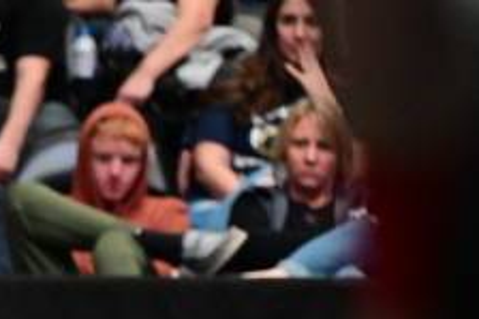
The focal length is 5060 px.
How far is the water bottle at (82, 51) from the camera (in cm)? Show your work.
Opposite edges: (82, 21), (82, 80)
Actual span ≈ 22.8 cm
Span in the image = 80 - 21 = 59 px
Depth = focal length · actual span / span in the image = 5060 · 22.8 / 59 = 1955.4 cm
